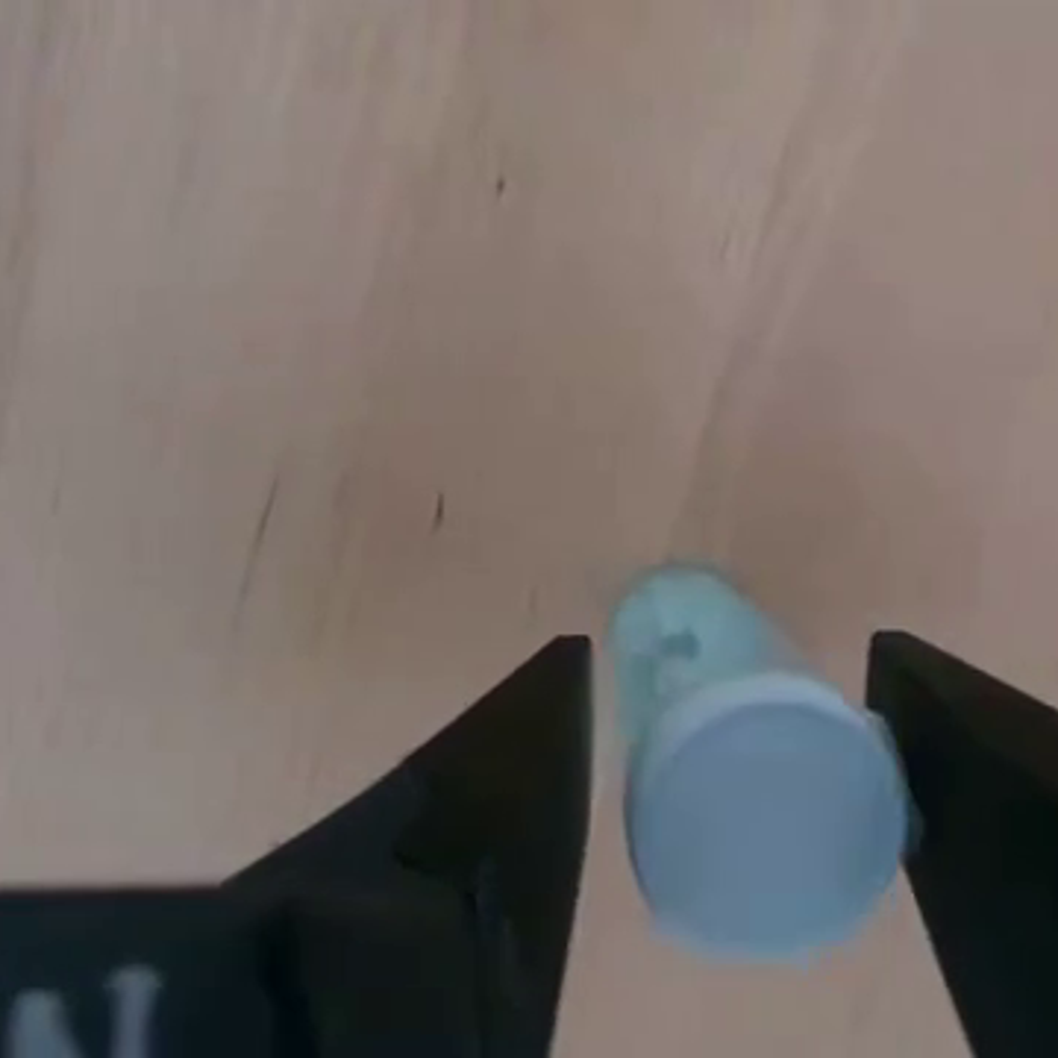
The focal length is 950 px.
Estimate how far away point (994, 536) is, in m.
0.148
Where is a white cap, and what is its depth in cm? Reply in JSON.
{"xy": [768, 818], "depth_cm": 8.3}
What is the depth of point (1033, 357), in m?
0.144
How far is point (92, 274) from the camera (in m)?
0.129
